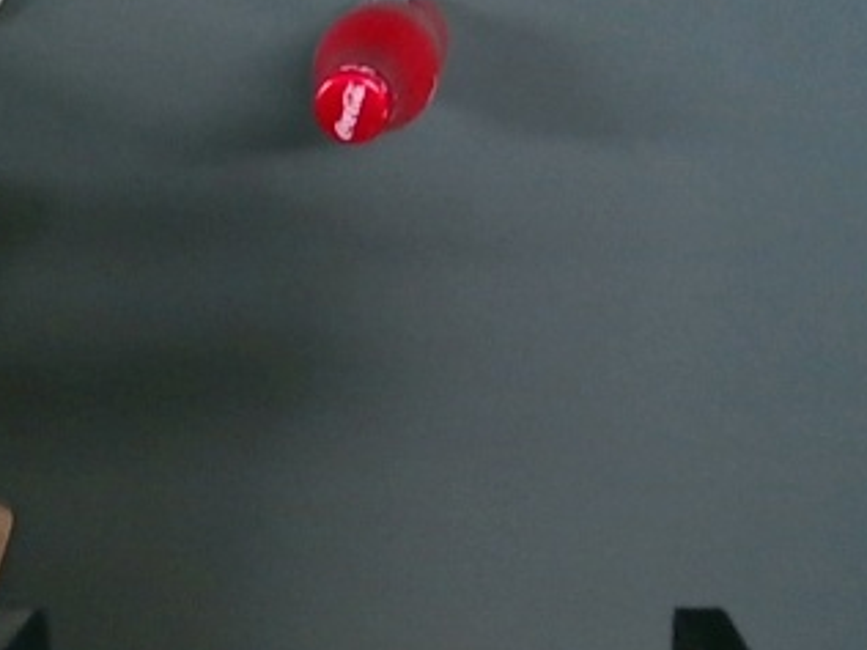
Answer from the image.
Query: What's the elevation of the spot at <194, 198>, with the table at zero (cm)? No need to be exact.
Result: Measured up from the table, the spot at <194, 198> is at 0 cm.
